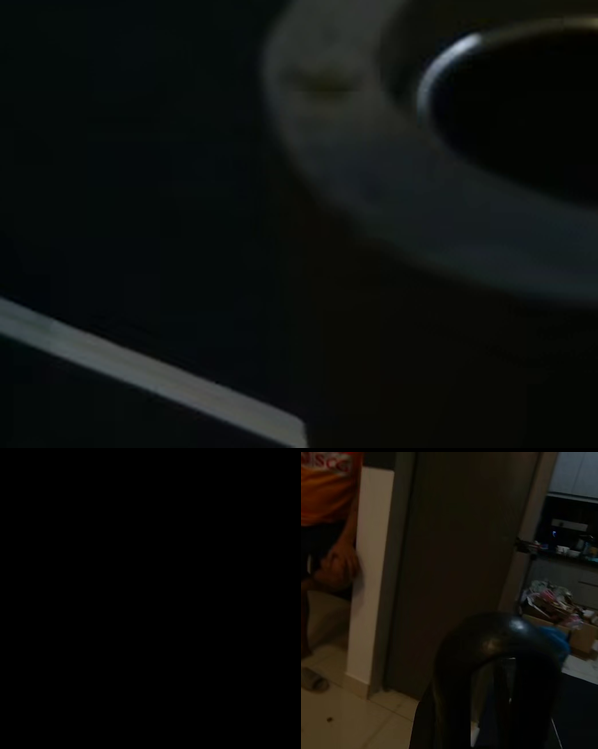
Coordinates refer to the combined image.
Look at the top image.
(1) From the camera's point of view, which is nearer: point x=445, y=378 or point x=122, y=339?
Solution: point x=445, y=378
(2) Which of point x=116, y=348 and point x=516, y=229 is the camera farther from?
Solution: point x=116, y=348
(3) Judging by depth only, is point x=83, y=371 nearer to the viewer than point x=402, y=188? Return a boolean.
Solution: False
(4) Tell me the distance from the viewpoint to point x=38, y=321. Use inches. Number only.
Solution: 34.4
